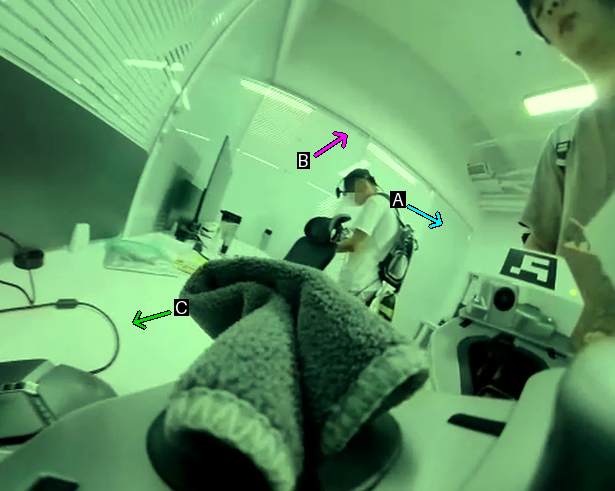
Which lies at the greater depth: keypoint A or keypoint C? keypoint A
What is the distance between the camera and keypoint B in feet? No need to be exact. ~7 feet
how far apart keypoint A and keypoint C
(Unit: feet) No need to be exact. ~11 feet
